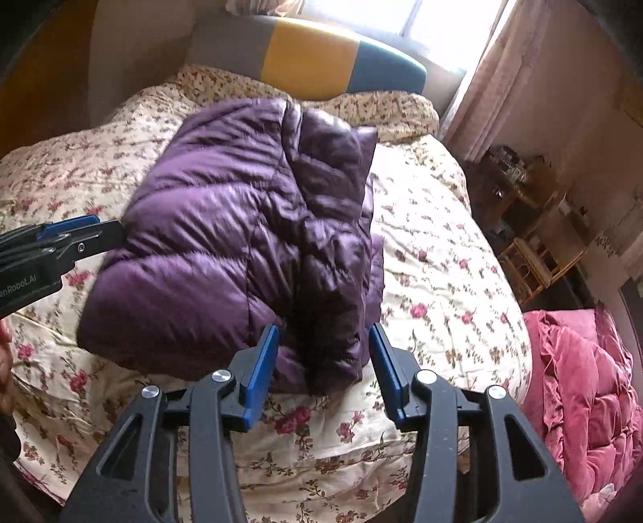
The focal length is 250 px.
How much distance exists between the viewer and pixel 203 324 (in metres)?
0.117

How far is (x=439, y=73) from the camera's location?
0.980 m

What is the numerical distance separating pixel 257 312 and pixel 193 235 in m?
0.060

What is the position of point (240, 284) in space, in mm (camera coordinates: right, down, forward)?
(-44, 8, 133)

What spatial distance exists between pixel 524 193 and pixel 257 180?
65.91 inches

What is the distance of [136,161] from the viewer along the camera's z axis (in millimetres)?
314

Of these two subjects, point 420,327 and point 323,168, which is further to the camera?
point 420,327

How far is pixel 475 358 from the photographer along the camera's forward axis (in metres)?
0.264

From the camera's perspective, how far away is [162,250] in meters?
0.123

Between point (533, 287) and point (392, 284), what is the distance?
4.524 ft

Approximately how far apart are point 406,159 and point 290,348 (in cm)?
82.4

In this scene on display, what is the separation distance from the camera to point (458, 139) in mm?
1147

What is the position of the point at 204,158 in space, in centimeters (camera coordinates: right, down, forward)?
(-9.6, -9.2, 17.3)

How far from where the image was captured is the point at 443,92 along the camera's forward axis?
1.060 meters

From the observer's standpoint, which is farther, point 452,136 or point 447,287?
point 452,136

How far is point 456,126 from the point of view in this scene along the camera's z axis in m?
1.085
